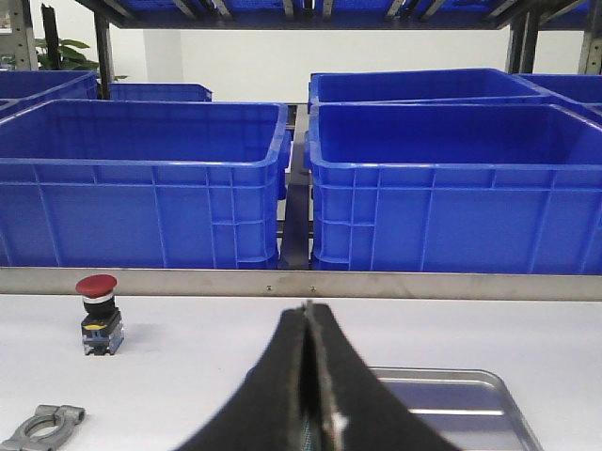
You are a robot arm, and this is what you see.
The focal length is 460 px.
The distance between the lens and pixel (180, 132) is 84.0cm.
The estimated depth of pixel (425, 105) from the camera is 80.1cm.
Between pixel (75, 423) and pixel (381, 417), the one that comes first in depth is pixel (381, 417).
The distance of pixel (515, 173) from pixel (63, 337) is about 53.4cm.
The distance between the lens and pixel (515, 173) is 52.8cm.
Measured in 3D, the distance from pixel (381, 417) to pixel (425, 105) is 79.2cm.
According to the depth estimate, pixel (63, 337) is 51.0cm from the camera.
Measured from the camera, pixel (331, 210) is 56.3cm away.
